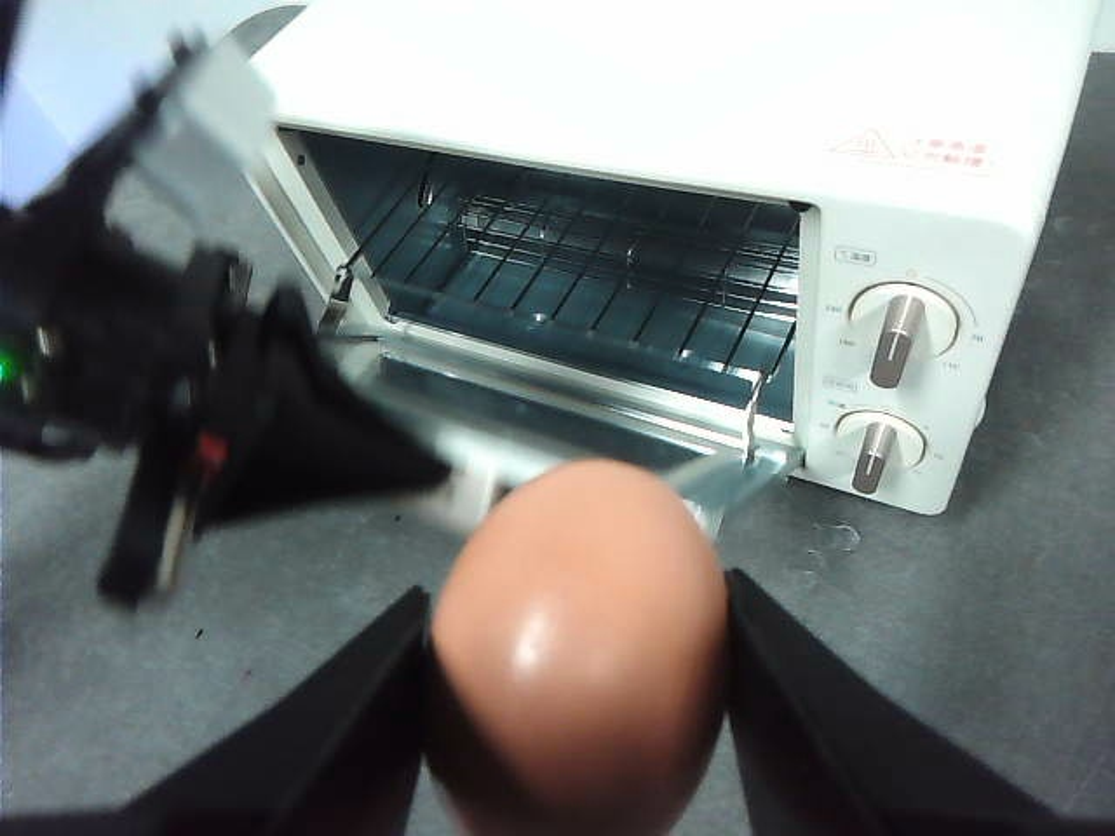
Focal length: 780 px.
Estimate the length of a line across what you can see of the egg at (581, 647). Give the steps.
Actual span ≈ 3.8 cm
Edges: (432, 647), (725, 647)
Span in pixels = 725 − 432 = 293 px
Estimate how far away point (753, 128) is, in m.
0.279
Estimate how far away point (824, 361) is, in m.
0.316
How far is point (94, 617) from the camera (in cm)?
45.8
